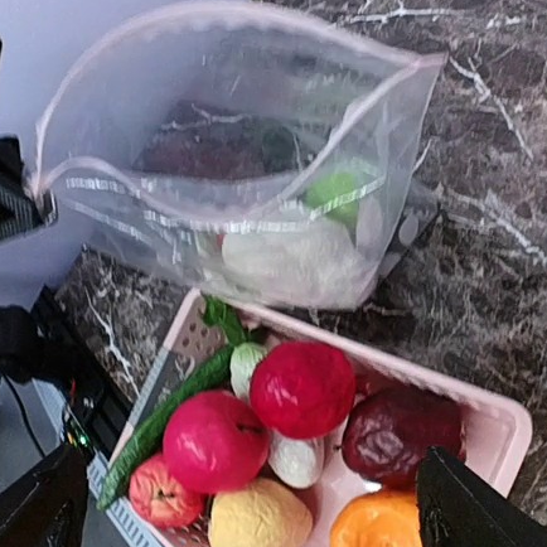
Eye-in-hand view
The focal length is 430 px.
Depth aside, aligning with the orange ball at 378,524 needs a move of 8.2 centimetres to the right and 17.0 centimetres down.
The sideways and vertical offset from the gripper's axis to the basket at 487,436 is 17.1 centimetres to the right and 14.5 centimetres down.
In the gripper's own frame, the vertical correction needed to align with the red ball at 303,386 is 10.4 centimetres down.
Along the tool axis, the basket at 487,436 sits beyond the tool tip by 11.9 centimetres.
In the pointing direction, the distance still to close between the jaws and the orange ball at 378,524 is 7.3 centimetres.
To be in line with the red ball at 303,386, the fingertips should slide 3.3 centimetres to the right.
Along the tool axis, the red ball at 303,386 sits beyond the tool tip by 14.4 centimetres.
